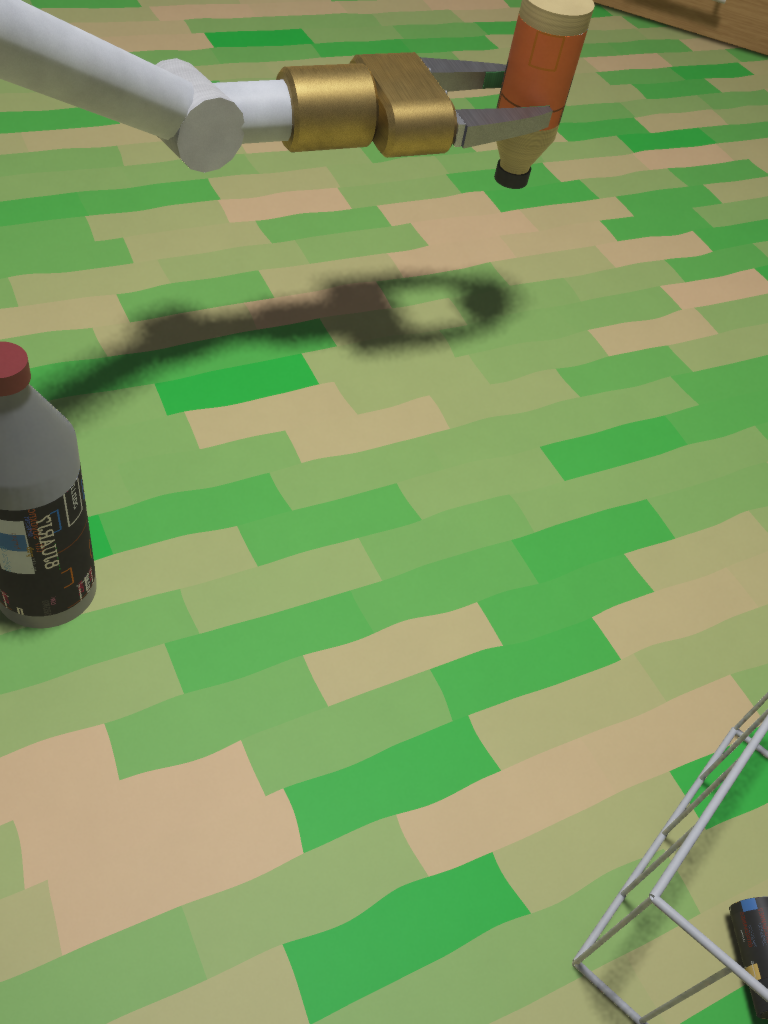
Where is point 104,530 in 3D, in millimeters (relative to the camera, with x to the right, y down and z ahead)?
(-213, 14, 699)

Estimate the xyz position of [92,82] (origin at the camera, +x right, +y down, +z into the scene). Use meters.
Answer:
(-0.172, -0.253, 0.541)

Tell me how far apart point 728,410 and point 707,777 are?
0.406 m

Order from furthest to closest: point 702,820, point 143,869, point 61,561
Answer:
point 61,561 > point 143,869 > point 702,820

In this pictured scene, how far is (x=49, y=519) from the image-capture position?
1.829 feet

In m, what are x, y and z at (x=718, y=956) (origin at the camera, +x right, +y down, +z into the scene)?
(0.160, 0.213, 0.441)

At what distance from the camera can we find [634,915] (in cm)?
47.3

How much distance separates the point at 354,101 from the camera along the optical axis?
67.2 centimetres

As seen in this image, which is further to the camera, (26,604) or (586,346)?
(586,346)

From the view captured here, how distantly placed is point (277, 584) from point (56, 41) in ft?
1.241

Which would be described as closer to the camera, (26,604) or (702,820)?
(702,820)

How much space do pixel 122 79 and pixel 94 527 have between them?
12.38 inches

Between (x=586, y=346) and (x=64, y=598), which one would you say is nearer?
(x=64, y=598)

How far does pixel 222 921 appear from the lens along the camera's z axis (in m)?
0.534

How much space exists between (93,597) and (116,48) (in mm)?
361

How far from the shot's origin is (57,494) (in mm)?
548

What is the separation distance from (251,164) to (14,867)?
31.72 inches

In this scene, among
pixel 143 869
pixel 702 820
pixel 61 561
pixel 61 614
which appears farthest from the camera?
pixel 61 614

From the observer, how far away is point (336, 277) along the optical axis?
0.948m

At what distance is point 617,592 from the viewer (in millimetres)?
738

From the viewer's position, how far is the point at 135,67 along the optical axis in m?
0.572

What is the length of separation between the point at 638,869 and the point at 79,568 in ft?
1.360

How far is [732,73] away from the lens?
57.06 inches
